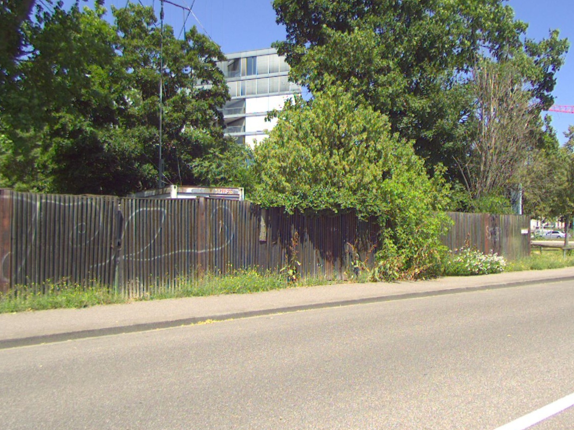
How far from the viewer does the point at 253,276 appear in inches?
460

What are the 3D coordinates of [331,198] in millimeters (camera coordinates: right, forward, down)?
(1145, 13102, -415)

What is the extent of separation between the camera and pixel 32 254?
871cm

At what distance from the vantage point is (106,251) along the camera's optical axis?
9603 millimetres

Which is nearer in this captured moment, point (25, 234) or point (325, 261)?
point (25, 234)

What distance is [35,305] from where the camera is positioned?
845cm

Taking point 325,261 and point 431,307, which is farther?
point 325,261

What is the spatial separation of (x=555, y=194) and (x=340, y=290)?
1255 inches

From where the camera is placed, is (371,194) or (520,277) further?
(371,194)

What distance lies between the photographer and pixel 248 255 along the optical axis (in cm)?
1183

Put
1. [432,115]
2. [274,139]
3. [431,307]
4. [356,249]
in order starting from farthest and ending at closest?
[432,115]
[274,139]
[356,249]
[431,307]

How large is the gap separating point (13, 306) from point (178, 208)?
3.74 meters

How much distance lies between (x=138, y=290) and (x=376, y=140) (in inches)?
415

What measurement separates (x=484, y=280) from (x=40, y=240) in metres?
11.2

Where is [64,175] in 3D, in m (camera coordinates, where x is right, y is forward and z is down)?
(-14.38, 31.17, -2.44)

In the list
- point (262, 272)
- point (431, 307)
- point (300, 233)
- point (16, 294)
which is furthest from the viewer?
point (300, 233)

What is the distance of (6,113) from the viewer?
551 inches

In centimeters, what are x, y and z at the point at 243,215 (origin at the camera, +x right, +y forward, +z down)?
(-104, 1177, 0)

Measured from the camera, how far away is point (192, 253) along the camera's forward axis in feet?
35.5

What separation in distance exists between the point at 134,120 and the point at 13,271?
20392 millimetres

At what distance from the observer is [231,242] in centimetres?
1152

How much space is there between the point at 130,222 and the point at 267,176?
26.7 ft

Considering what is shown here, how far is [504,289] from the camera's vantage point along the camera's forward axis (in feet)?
41.0
